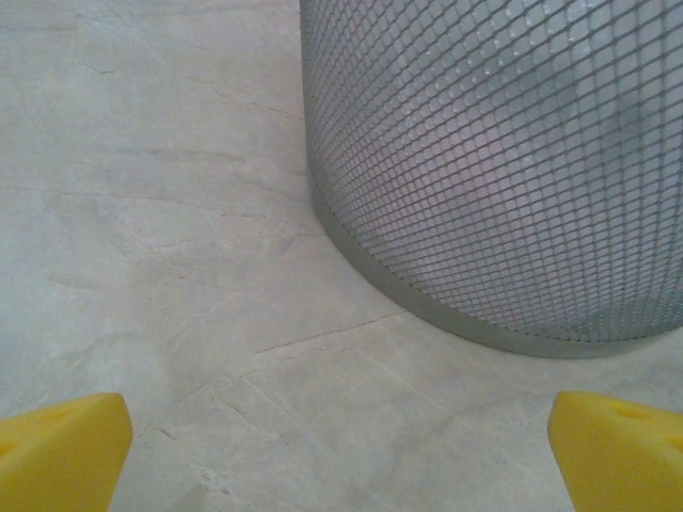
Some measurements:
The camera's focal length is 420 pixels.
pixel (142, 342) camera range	6.1 inches.
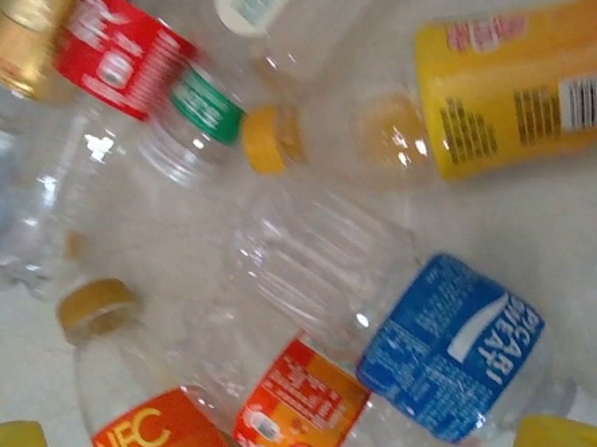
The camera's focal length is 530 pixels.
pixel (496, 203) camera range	9.5 inches.
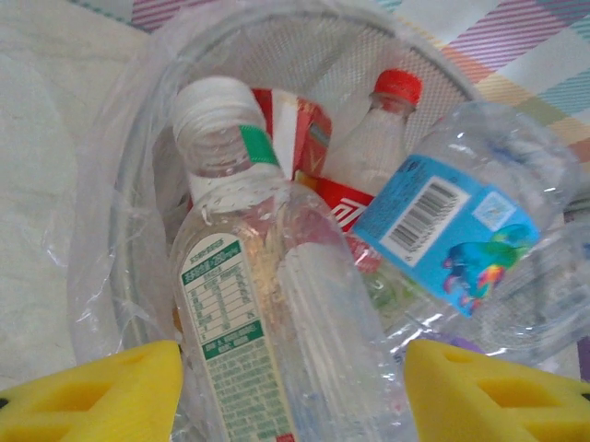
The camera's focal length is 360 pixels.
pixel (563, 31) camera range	16.1 inches.
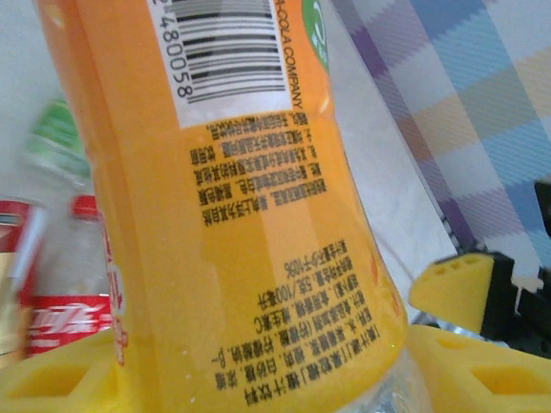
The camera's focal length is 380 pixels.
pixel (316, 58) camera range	2.8 inches.
